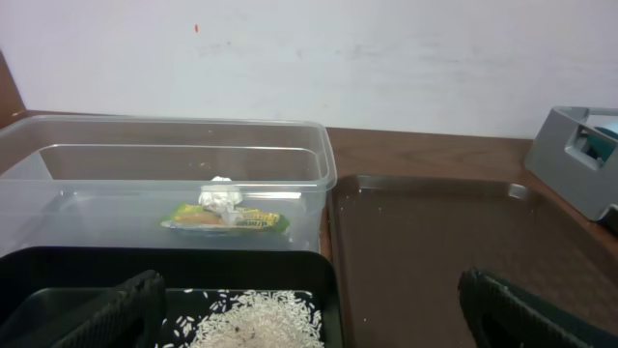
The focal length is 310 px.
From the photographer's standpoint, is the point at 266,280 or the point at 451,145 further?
the point at 451,145

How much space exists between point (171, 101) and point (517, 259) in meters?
0.591

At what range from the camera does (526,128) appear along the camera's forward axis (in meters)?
0.614

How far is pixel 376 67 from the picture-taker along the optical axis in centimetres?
55.5

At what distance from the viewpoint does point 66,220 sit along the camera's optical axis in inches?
10.84

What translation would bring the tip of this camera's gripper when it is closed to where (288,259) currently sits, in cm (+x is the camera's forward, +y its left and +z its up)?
(18.0, 2.0, -4.1)

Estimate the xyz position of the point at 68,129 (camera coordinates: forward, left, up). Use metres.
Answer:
(0.358, 0.281, 0.053)

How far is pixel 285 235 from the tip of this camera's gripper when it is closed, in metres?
0.210

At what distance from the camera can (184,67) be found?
555 mm

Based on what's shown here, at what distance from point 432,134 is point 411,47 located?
17.0 cm

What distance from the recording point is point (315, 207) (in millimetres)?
282

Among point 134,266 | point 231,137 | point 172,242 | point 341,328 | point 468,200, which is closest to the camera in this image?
point 341,328

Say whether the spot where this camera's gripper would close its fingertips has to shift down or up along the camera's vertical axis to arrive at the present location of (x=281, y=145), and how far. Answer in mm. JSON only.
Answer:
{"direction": "up", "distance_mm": 68}

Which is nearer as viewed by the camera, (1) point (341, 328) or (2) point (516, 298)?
(2) point (516, 298)

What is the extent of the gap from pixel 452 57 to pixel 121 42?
22.65 inches

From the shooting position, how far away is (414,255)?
1.085 ft

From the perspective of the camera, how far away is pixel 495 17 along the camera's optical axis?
1.690 ft

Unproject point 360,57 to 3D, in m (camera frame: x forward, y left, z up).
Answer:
(0.547, -0.086, 0.204)

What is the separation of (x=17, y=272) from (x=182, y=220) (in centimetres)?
13.1

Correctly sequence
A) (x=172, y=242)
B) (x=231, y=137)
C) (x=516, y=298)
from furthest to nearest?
(x=231, y=137) > (x=172, y=242) > (x=516, y=298)

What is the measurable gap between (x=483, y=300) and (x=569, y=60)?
66.4 cm

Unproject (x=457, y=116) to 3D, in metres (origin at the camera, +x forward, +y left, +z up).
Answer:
(0.601, -0.280, 0.112)

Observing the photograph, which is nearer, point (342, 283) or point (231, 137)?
point (342, 283)

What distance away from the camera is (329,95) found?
58.0cm

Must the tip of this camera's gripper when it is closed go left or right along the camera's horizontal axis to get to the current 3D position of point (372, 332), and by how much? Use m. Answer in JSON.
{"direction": "right", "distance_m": 0.050}

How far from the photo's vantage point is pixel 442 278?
0.306m

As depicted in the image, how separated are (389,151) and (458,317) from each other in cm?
31.6
